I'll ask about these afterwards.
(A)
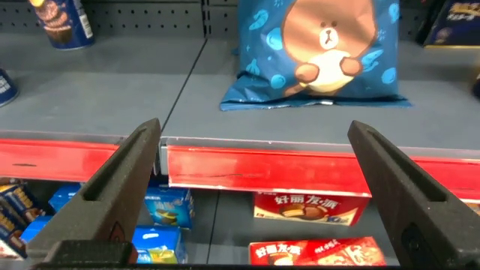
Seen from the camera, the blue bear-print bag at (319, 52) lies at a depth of 9.5 inches.
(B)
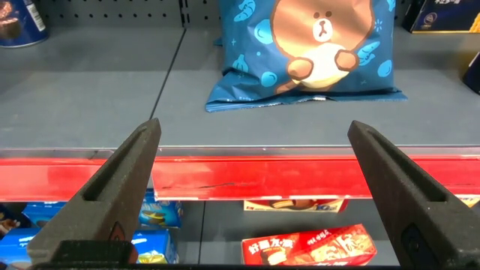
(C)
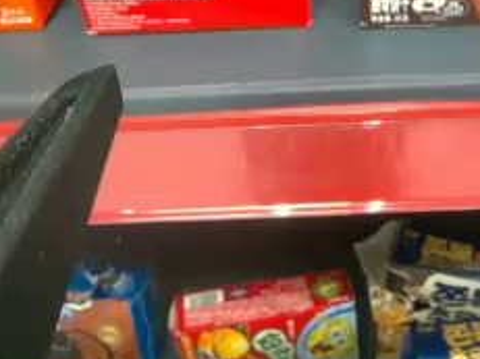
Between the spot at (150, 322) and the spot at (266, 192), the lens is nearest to the spot at (266, 192).
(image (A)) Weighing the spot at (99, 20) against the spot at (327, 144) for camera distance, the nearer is the spot at (327, 144).
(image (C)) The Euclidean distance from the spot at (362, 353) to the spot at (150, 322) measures 7.1 inches.
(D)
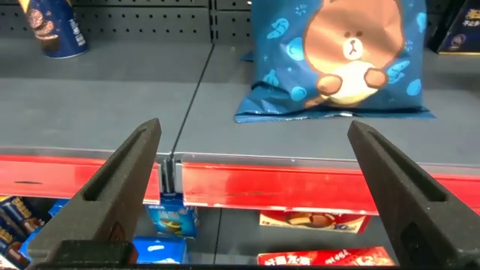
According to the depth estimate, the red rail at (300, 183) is 8.4 inches from the camera.
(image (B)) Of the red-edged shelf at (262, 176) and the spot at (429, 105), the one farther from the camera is the spot at (429, 105).
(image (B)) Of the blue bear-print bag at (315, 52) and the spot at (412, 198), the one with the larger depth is the blue bear-print bag at (315, 52).
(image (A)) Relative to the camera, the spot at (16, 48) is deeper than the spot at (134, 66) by 2.4 inches.
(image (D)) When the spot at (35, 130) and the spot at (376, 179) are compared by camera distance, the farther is the spot at (35, 130).
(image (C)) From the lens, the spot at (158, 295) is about 23.4 inches away.
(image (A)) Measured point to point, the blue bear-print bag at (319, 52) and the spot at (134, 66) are 10.3 inches apart.
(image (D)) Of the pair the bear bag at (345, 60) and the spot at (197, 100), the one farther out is the spot at (197, 100).
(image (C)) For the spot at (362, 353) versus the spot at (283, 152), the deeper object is the spot at (362, 353).
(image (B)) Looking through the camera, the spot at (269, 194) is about 8.6 inches away.
